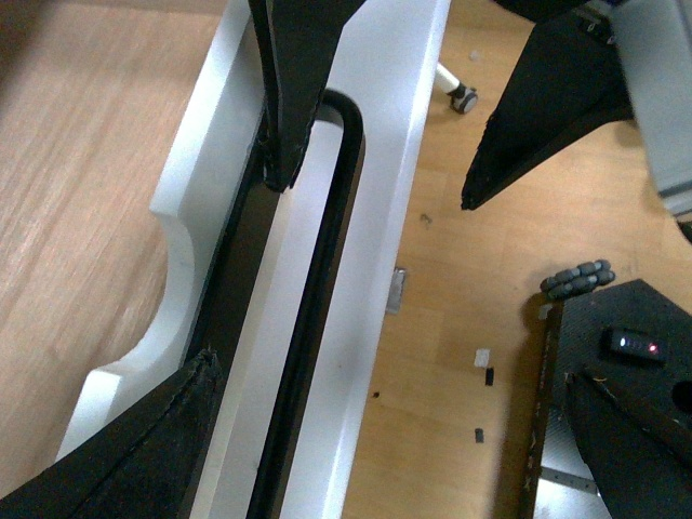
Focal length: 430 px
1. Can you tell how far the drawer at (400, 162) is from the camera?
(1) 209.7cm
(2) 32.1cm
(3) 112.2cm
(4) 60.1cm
2
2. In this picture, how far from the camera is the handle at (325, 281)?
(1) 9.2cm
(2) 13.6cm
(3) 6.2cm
2
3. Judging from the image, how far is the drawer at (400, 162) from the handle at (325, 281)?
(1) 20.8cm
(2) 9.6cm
1
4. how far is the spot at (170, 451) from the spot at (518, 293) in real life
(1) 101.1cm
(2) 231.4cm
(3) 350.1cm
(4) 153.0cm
1
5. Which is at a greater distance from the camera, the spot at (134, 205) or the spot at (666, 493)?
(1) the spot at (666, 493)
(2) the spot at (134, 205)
2
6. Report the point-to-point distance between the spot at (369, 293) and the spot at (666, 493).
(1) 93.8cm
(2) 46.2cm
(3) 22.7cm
3
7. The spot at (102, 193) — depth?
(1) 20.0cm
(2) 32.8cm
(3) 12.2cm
1
